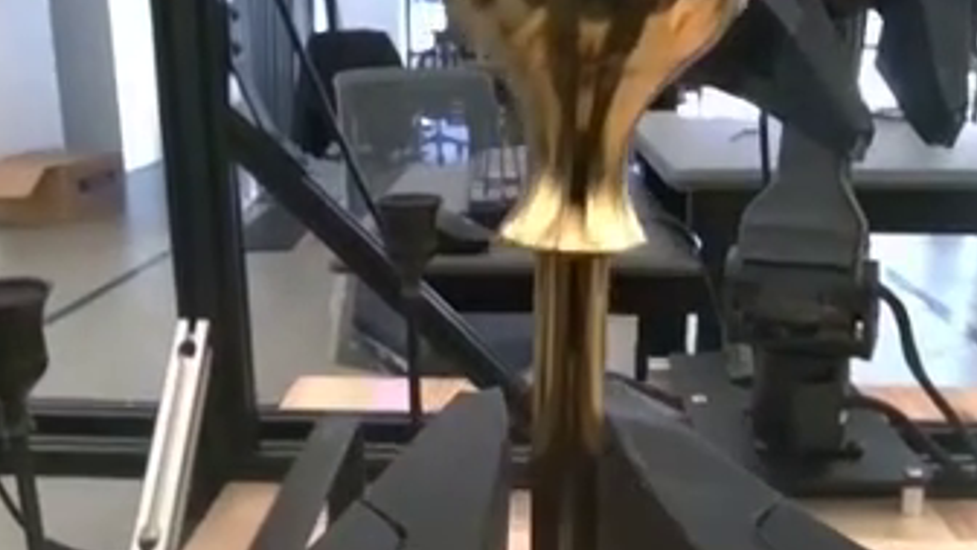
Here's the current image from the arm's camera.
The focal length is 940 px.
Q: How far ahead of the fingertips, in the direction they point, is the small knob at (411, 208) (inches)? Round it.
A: around 12 in
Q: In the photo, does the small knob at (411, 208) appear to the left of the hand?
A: yes
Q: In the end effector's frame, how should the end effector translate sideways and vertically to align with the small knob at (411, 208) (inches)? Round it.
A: left by 1 in, down by 3 in
